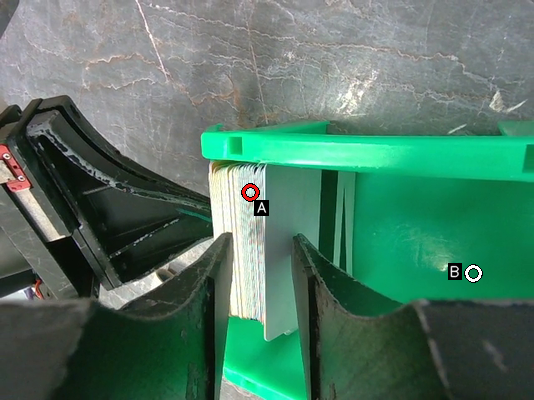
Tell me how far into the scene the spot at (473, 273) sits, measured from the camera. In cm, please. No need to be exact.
About 16 centimetres
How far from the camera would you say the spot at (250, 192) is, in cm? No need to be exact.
About 15 centimetres
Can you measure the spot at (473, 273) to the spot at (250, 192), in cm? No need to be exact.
About 12 centimetres
